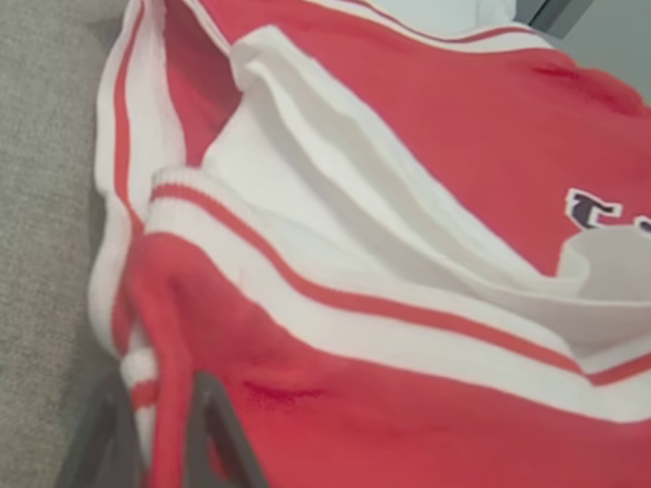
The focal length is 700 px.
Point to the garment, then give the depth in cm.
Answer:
[544, 484], 13.2 cm

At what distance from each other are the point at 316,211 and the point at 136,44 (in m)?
0.07

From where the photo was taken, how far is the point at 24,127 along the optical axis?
0.16 m

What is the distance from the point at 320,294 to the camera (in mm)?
128

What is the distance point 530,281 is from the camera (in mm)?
165

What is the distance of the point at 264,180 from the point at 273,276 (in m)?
0.04

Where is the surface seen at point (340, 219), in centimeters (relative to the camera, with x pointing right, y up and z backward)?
(0.3, 0.5, -16.0)

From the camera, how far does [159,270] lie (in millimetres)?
101

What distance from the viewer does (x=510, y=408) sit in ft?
0.44

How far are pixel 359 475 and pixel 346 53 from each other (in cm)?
15.6

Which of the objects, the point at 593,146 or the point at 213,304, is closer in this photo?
the point at 213,304

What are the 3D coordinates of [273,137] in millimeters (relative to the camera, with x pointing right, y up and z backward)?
(-12, 24, -165)

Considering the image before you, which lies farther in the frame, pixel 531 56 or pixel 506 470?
pixel 531 56

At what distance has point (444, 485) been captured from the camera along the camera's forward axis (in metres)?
0.12

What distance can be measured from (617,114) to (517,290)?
14.4cm

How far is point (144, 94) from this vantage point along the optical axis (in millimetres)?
173

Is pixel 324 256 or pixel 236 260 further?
pixel 324 256

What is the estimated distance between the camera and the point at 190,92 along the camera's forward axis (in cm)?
18.5
